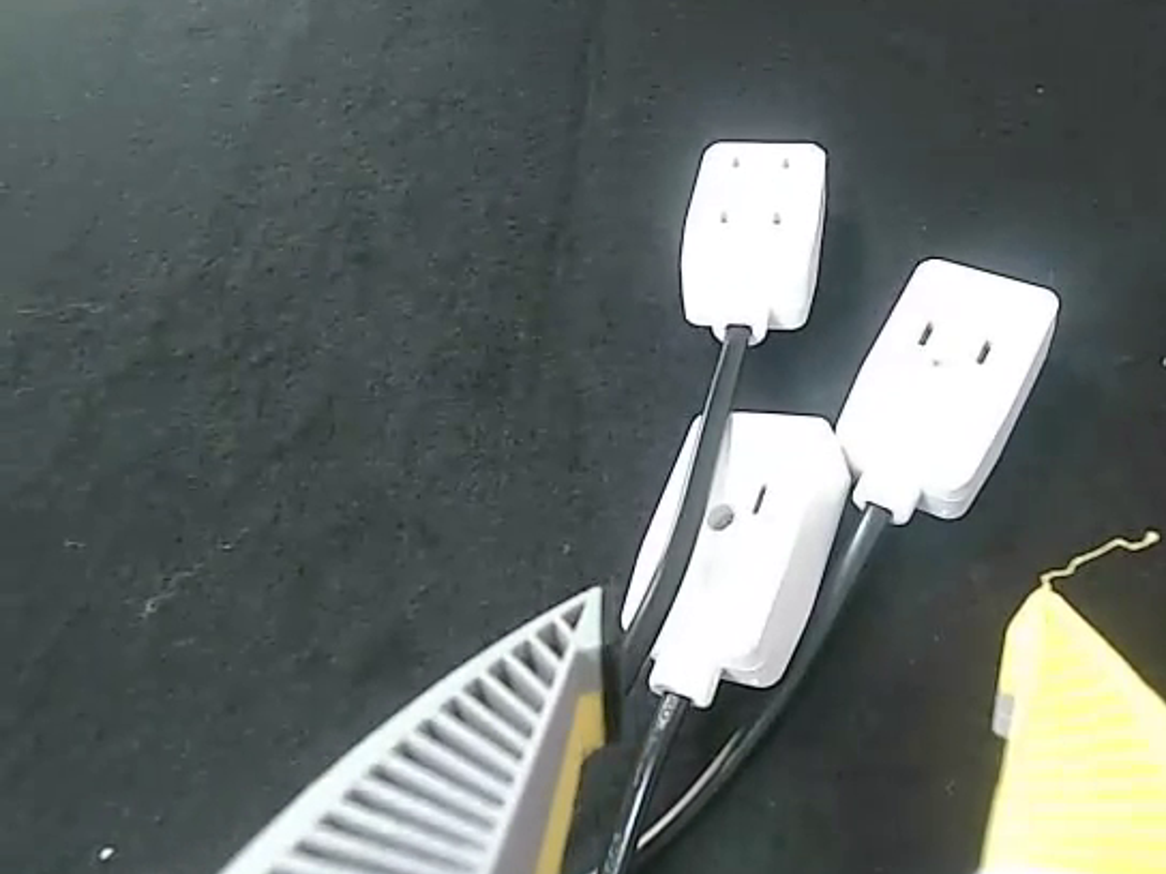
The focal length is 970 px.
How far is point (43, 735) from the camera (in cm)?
19.5
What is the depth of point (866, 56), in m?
0.263
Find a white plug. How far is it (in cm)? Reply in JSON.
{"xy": [946, 380], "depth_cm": 18.7}
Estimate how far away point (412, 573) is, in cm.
20.2
